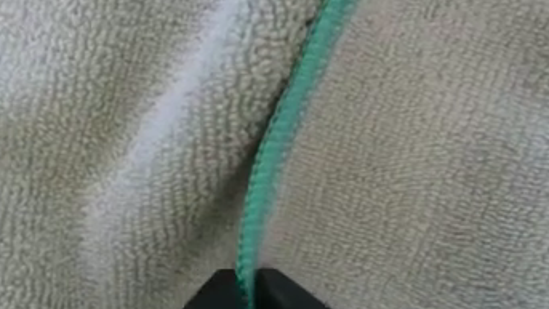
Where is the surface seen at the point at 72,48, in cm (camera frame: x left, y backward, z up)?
(4.5, -11.3, 2.4)

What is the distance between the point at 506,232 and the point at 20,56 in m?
0.12

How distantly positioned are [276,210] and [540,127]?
61mm

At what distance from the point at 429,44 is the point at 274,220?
0.171 feet

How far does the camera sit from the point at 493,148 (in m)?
0.12

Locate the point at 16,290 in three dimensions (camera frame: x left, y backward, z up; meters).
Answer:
(0.058, -0.108, -0.031)

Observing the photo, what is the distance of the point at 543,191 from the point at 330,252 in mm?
48

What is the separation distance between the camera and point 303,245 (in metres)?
0.12

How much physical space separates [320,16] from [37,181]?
0.07 m

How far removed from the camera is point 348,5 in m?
0.12

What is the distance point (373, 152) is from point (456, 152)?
1.8 centimetres

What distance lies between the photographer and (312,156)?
0.386 ft

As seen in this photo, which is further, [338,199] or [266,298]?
[338,199]

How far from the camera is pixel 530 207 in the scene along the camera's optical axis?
121 mm

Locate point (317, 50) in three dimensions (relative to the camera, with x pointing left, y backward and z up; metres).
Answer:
(-0.009, -0.116, 0.022)

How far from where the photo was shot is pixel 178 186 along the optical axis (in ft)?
0.36

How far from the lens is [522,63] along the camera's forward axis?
12.6cm

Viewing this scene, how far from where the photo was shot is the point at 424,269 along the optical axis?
12.0 centimetres

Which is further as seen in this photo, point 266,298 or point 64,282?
point 64,282

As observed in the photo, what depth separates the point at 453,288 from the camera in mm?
120
